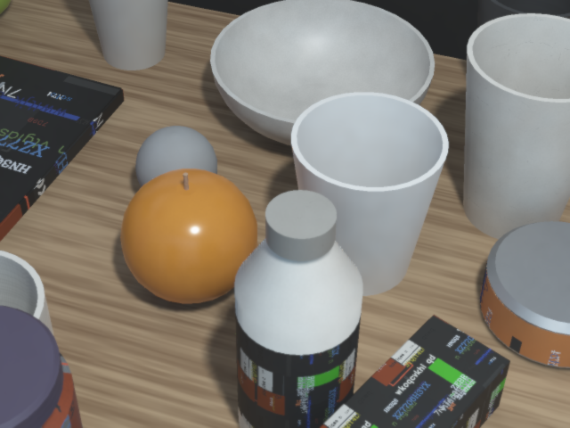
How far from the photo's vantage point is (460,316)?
579 mm

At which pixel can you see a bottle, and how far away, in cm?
[297,317], 43.8 cm

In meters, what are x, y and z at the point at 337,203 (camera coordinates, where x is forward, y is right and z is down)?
(0.532, 0.027, -0.005)

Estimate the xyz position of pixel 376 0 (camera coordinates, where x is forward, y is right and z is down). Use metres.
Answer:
(1.087, 0.096, -0.225)

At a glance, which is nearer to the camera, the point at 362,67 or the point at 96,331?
the point at 96,331

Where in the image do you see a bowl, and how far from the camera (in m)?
(315, 60), 0.743 m

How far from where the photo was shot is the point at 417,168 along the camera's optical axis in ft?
1.91

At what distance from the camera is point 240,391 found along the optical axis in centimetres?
49.8

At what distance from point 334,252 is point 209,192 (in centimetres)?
12.8

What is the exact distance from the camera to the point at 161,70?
748 millimetres

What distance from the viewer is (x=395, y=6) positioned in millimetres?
1085

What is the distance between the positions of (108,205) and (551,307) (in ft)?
0.91

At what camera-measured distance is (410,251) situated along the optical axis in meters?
0.58

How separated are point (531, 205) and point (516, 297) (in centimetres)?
7.6

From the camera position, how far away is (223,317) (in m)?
0.58

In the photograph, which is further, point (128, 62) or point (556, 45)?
point (128, 62)

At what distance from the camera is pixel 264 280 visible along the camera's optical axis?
1.447 feet

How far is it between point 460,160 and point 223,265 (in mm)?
208

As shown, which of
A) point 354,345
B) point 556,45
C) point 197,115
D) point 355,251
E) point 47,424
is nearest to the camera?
point 47,424
